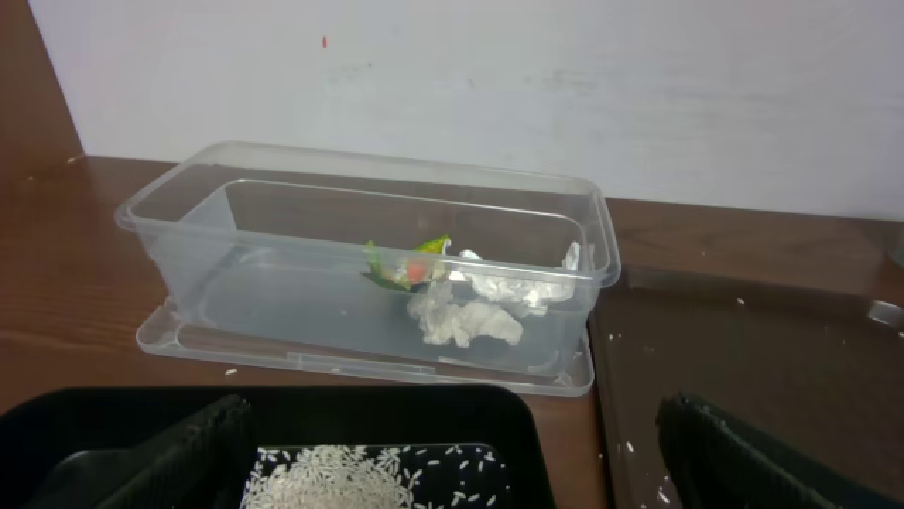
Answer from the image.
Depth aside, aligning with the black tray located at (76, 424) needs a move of 207 millimeters to the left and 121 millimeters down.
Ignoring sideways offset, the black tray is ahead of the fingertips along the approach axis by 112 millimeters.
